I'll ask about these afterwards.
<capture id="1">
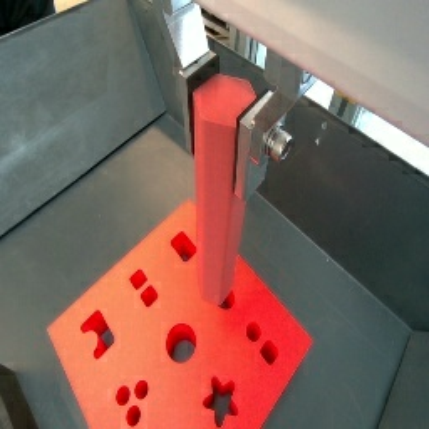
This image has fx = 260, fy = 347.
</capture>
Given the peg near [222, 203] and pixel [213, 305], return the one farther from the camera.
pixel [213, 305]
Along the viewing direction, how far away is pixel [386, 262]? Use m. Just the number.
0.353
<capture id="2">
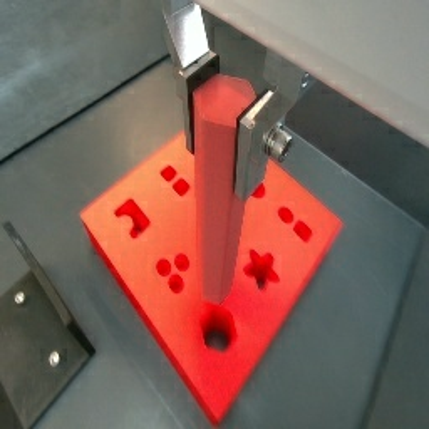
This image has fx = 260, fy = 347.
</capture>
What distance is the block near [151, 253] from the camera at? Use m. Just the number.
0.290
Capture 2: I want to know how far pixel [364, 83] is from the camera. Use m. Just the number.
0.066
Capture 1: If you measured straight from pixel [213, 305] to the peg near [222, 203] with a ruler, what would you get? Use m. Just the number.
0.200
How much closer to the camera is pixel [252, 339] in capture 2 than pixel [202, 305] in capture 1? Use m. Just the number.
0.076
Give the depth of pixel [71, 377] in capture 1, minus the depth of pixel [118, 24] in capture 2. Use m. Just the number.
-0.215
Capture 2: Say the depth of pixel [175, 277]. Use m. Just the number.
0.281
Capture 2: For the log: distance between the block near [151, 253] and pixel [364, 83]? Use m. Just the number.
0.254
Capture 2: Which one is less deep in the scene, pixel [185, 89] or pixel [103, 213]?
pixel [185, 89]
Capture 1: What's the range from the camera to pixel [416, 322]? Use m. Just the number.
0.361
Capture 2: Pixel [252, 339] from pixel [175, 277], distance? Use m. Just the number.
0.092
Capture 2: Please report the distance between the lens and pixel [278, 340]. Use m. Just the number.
0.304
